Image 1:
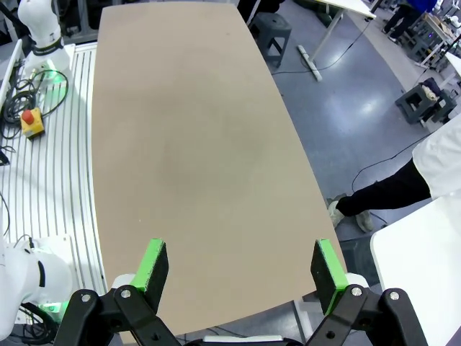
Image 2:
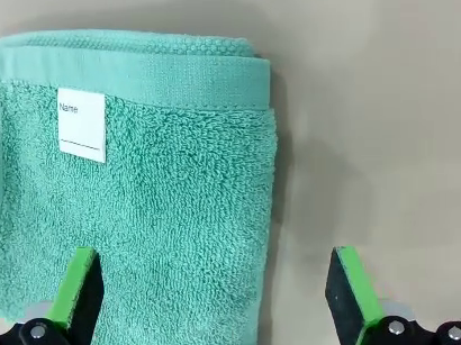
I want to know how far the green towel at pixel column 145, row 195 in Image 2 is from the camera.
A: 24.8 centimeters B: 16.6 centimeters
B: 16.6 centimeters
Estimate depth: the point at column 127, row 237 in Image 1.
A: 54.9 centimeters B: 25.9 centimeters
A: 54.9 centimeters
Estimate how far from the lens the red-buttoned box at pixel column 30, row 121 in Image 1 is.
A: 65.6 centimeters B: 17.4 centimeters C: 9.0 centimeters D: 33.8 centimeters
A: 65.6 centimeters
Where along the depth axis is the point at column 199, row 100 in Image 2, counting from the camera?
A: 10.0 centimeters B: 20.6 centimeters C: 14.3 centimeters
C: 14.3 centimeters
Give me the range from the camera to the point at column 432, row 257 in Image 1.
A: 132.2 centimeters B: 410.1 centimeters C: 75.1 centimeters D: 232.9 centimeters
C: 75.1 centimeters
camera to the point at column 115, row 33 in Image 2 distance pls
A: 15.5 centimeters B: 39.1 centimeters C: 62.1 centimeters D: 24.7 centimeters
A: 15.5 centimeters
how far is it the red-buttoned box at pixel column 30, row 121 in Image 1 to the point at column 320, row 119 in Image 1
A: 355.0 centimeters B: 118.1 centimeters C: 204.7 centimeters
C: 204.7 centimeters
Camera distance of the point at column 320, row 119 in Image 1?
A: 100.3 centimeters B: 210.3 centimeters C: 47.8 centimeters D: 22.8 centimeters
B: 210.3 centimeters
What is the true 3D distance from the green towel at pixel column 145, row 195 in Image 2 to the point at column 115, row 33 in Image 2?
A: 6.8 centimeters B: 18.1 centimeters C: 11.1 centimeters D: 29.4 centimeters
A: 6.8 centimeters
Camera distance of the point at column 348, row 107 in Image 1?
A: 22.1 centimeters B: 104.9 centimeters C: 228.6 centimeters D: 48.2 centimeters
C: 228.6 centimeters
